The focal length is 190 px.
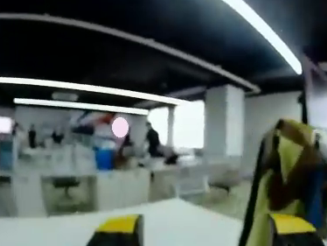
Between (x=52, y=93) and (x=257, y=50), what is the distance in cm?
630.3

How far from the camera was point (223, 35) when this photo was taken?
2.92 m

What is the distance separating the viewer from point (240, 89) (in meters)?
4.81

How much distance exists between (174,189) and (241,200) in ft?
5.34

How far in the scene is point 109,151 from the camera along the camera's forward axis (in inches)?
99.00

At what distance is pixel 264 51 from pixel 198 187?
293.1 cm

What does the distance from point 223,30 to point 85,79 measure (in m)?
3.74

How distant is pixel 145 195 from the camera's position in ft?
8.51

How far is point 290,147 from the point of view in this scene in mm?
170

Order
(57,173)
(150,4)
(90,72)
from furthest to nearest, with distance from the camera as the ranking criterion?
(90,72)
(150,4)
(57,173)

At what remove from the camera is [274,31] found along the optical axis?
1840 mm

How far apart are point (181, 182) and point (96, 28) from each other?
2.48 meters

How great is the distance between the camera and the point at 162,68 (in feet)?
14.23

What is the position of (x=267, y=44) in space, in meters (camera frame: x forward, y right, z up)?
(2.901, 1.865, 1.554)

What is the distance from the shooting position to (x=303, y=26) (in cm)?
202.0

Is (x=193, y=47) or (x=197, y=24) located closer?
(x=197, y=24)

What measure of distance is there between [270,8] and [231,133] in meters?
3.25

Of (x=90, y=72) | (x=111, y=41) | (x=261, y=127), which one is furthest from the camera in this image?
(x=261, y=127)

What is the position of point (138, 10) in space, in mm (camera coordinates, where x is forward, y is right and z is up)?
(2421, -456, 1666)

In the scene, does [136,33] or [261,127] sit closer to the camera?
[136,33]

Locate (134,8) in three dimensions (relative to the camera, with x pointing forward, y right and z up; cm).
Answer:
(235.3, -50.3, 167.2)

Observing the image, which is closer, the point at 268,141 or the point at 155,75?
the point at 268,141

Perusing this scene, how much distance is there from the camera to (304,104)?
0.62m
